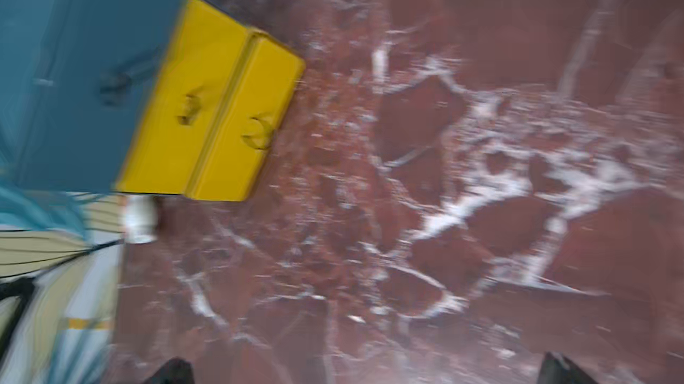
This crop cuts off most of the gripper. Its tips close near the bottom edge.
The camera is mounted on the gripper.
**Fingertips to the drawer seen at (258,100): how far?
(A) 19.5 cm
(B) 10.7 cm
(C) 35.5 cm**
(C) 35.5 cm

